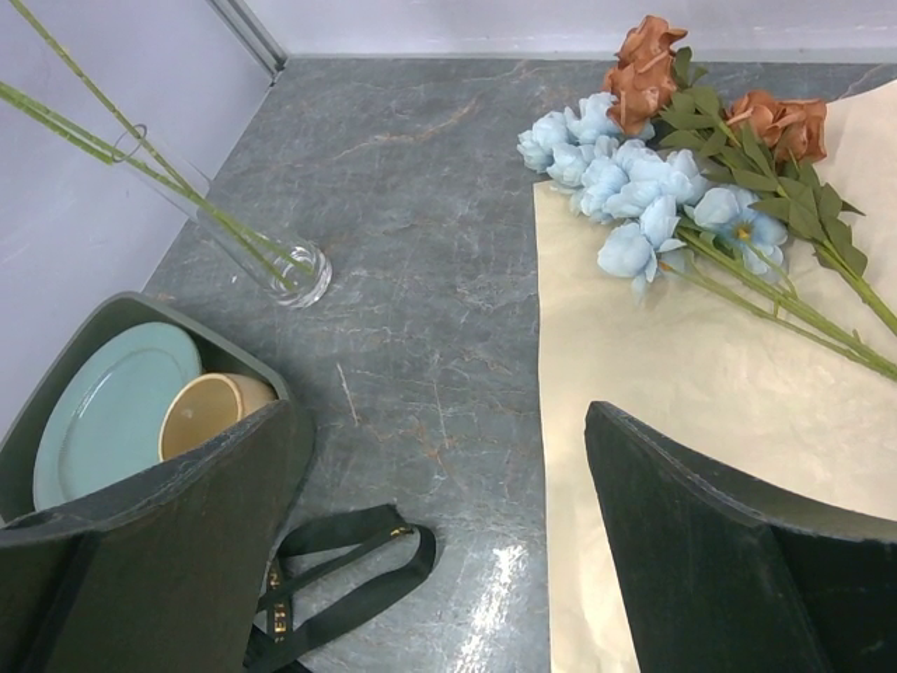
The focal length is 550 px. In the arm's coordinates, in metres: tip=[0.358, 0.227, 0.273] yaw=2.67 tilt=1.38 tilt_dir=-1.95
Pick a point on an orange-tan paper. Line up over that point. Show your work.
Orange-tan paper: at (736, 386)
Where the gripper would land: (602, 541)
Offset right in the picture ≈ 0.100 m
Offset up in the picture ≈ 0.089 m
Picture right, in the arm's axes = (cos(yaw), sin(yaw)) = (cos(2.67), sin(2.67)) = (-0.891, 0.454)
Picture up, in the arm's axes = (-sin(yaw), cos(yaw)) = (-0.454, -0.891)
Move = offset right × picture right + offset up × picture up = 0.100 × (-0.891, 0.454) + 0.089 × (-0.454, -0.891) = (-0.130, -0.034) m
Target = tip + move = (0.358, 0.227) + (-0.130, -0.034) = (0.228, 0.193) m
Length of the move = √((-0.130)² + (-0.034)²) = 0.134 m
Lined up before the move (within 0.02 m)? 0.134 ≥ 0.02, so no
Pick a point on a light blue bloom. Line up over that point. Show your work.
Light blue bloom: at (723, 213)
Where the gripper would land: (602, 541)
Offset right in the picture ≈ 0.117 m
Offset up in the picture ≈ 0.194 m
Picture right, in the arm's axes = (cos(yaw), sin(yaw)) = (cos(2.67), sin(2.67)) = (-0.891, 0.454)
Picture up, in the arm's axes = (-sin(yaw), cos(yaw)) = (-0.454, -0.891)
Move = offset right × picture right + offset up × picture up = 0.117 × (-0.891, 0.454) + 0.194 × (-0.454, -0.891) = (-0.192, -0.120) m
Target = tip + move = (0.358, 0.227) + (-0.192, -0.120) = (0.166, 0.107) m
Length of the move = √((-0.192)² + (-0.120)²) = 0.226 m
Lined up before the move (within 0.02 m)? 0.226 ≥ 0.02, so no
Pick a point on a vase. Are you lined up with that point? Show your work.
Vase: at (285, 262)
Where the gripper would land: (602, 541)
Offset right in the picture ≈ -0.260 m
Offset up in the picture ≈ 0.267 m
Picture right, in the arm's axes = (cos(yaw), sin(yaw)) = (cos(2.67), sin(2.67)) = (-0.891, 0.454)
Picture up, in the arm's axes = (-sin(yaw), cos(yaw)) = (-0.454, -0.891)
Move = offset right × picture right + offset up × picture up = -0.260 × (-0.891, 0.454) + 0.267 × (-0.454, -0.891) = (0.110, -0.356) m
Target = tip + move = (0.358, 0.227) + (0.110, -0.356) = (0.468, -0.129) m
Length of the move = √(0.110² + (-0.356)²) = 0.373 m
Lined up (within 0.02 m)? 0.373 ≥ 0.02, so no
